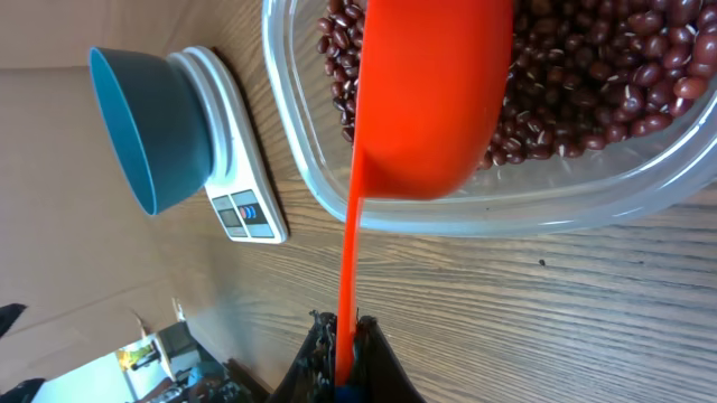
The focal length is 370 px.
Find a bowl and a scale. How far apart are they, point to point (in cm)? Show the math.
Bowl: pixel (150, 108), depth ~ 30.1 cm
Scale: pixel (238, 186), depth ~ 38.7 cm
Offset across the image ~ 7.7 cm
Depth offset = 38.7 - 30.1 = 8.6 cm
Total distance = sqrt(offset across the image**2 + depth offset**2) = sqrt(7.7**2 + 8.6**2) = 11.5 cm
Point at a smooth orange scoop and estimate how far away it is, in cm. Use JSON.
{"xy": [437, 43], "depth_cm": 8.4}
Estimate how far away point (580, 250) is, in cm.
16.2
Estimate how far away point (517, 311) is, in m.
0.20
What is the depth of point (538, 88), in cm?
13.3
